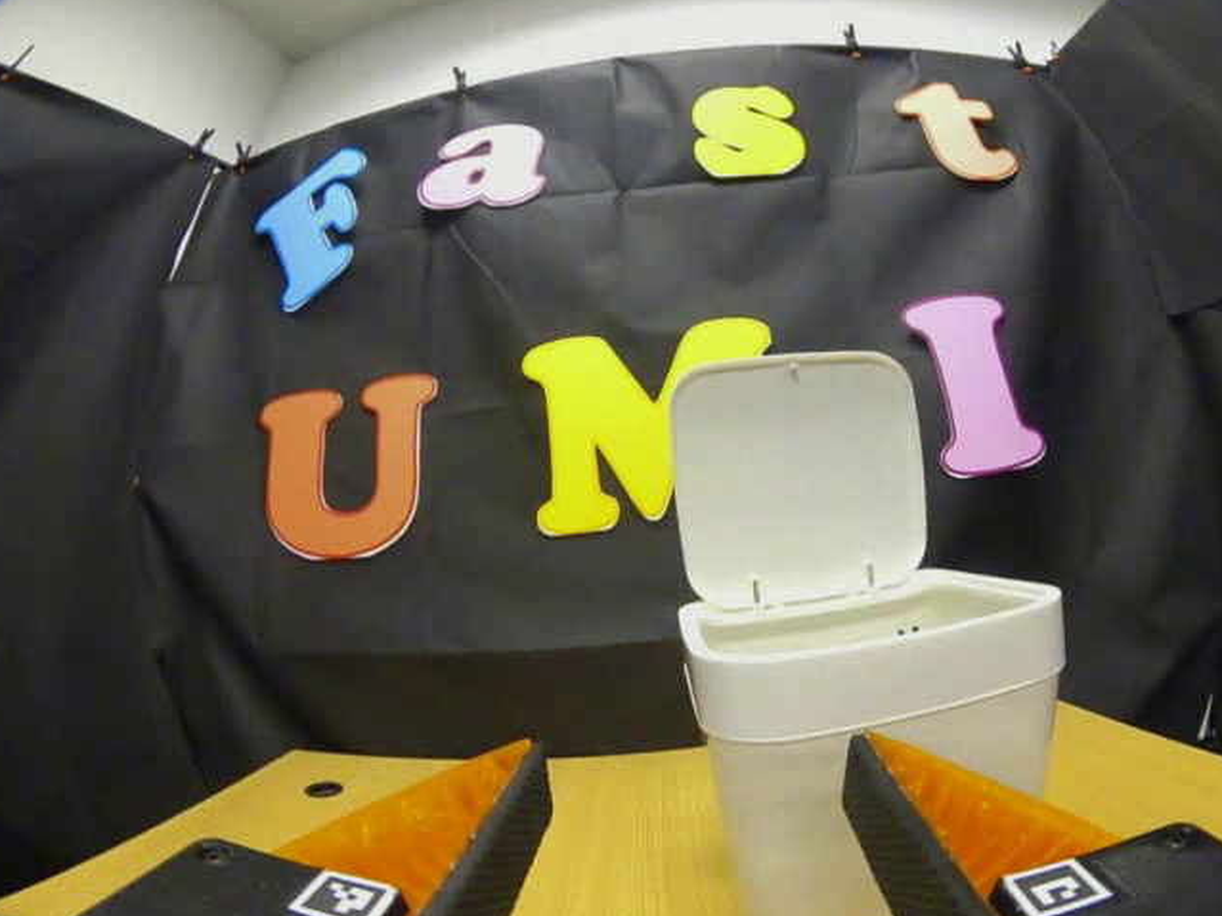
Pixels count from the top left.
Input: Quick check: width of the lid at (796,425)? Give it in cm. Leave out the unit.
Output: 18.0
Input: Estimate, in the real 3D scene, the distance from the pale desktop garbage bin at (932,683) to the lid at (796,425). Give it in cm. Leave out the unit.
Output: 24.4
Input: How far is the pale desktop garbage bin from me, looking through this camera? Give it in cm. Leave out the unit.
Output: 22.7
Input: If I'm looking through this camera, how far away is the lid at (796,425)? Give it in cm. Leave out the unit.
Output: 42.2
